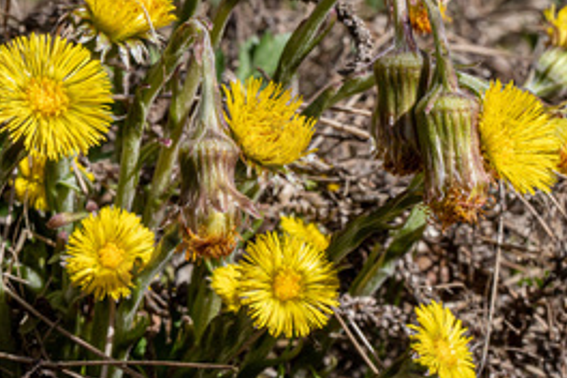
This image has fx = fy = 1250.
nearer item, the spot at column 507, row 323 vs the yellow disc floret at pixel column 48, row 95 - the yellow disc floret at pixel column 48, row 95
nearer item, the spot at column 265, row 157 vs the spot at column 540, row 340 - the spot at column 265, row 157
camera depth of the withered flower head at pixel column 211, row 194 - 10.0 inches
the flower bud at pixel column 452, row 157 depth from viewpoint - 9.9 inches
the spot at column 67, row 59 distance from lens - 10.2 inches
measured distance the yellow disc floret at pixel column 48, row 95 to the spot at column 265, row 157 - 1.9 inches
